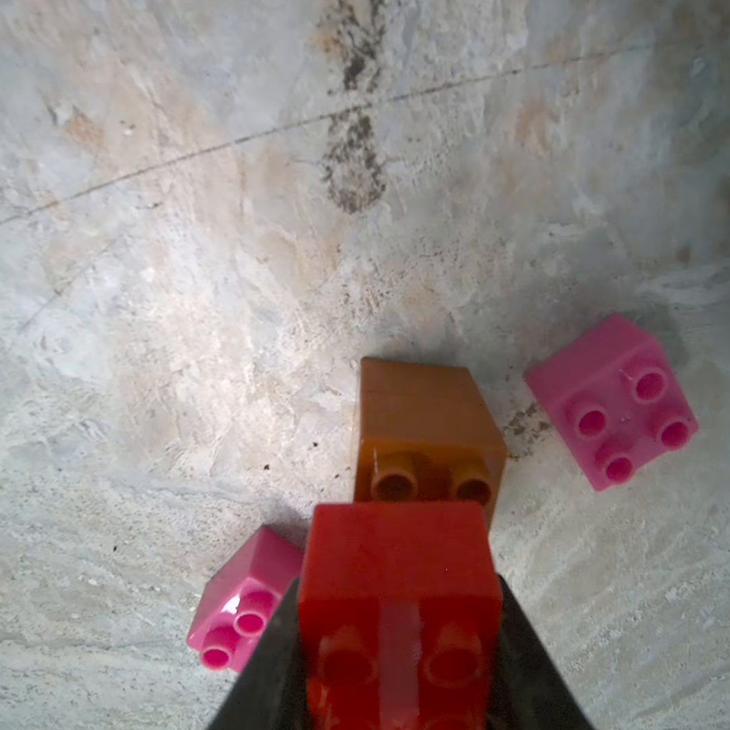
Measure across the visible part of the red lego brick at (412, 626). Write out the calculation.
Physical size ≈ 3.1 cm
Edge pixels: (300, 626), (498, 626)
Size in pixels = 498 - 300 = 198 px
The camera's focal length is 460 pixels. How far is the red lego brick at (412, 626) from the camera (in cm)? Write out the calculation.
Depth = focal length · physical size / size in pixels = 460 · 3.1 / 198 = 7.2 cm
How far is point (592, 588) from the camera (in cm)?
16.5
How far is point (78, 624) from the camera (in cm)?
15.3
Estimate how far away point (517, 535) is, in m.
0.155
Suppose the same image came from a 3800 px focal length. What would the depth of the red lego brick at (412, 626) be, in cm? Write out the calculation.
Depth = focal length · physical size / size in pixels = 3800 · 3.1 / 198 = 59.5 cm
